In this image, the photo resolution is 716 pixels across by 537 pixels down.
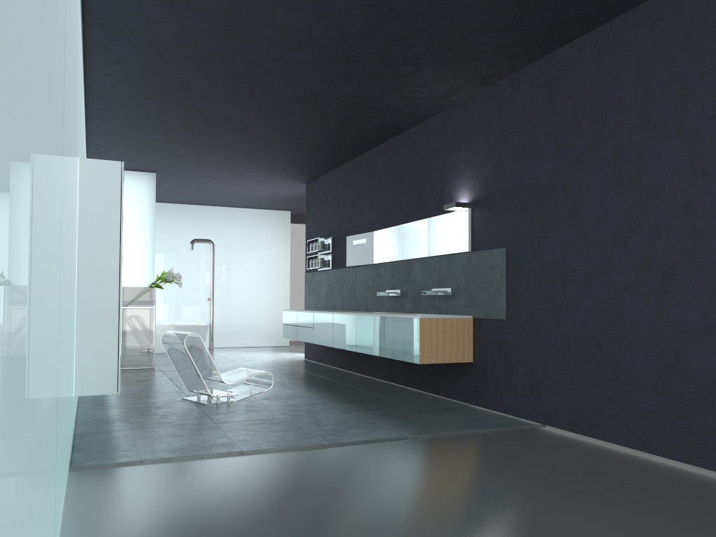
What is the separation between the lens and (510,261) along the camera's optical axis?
6846mm

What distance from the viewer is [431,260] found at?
8421 millimetres

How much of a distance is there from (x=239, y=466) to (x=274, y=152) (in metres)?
6.90

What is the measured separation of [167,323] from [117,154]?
17.2 ft

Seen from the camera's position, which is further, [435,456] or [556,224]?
[556,224]

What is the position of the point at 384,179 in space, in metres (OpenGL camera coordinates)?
(0.43, 1.63, -9.84)

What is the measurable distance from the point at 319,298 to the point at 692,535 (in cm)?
953

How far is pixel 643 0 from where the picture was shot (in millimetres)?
5201

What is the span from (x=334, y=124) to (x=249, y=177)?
14.2 ft

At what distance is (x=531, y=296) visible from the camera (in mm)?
6522

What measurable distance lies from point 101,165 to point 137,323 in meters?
5.98

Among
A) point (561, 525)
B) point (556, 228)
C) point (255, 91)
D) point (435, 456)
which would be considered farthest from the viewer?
point (255, 91)

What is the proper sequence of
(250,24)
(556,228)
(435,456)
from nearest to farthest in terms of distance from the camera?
(435,456), (250,24), (556,228)

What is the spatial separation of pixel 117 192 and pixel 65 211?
285 centimetres

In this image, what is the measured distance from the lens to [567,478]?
447 cm

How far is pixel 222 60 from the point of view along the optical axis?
21.5 feet

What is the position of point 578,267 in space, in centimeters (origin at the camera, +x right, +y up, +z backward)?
(210, 14, -589)

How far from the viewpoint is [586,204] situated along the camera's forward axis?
5.81 metres

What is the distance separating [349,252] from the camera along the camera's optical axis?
1082 cm

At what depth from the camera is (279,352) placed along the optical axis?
15297mm

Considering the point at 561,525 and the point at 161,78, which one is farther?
the point at 161,78

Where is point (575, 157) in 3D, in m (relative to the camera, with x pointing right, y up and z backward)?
(2.09, 1.19, -5.95)

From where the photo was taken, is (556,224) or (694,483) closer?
(694,483)
